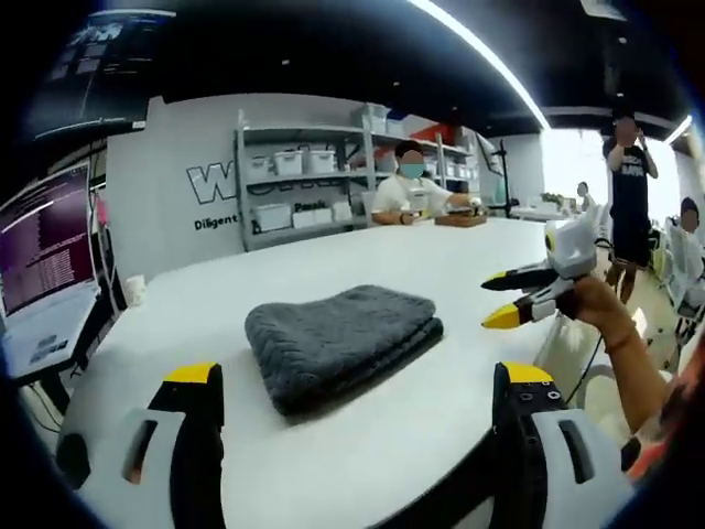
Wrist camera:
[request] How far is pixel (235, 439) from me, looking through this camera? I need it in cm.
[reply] It's roughly 14.6 cm from the lens.
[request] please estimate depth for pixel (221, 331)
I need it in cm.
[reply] 32.3 cm from the camera.
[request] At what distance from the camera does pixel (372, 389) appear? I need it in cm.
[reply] Maybe 21.2 cm.
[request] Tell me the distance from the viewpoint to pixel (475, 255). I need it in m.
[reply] Pixel (475, 255) sits about 0.583 m away.
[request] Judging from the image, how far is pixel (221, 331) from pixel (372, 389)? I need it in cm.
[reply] approx 26.1 cm
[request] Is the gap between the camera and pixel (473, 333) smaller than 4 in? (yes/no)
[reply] no
